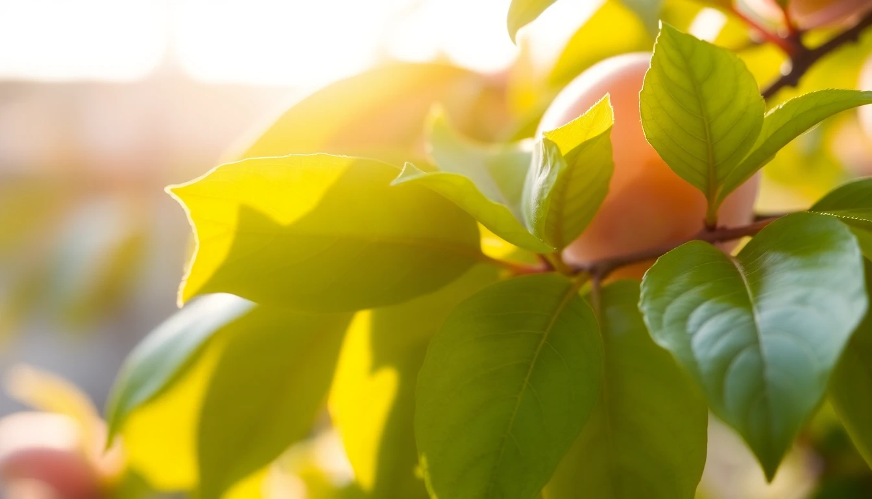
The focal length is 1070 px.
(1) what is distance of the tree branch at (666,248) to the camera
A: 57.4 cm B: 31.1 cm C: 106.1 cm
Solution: B
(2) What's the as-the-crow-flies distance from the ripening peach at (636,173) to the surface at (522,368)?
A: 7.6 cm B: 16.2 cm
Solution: A
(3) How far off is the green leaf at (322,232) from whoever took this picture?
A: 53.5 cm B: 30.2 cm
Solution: B
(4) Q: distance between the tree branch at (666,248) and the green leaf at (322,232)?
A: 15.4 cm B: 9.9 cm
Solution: B
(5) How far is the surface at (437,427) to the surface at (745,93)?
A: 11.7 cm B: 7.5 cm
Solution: A
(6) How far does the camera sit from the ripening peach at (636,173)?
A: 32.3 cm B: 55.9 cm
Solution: A
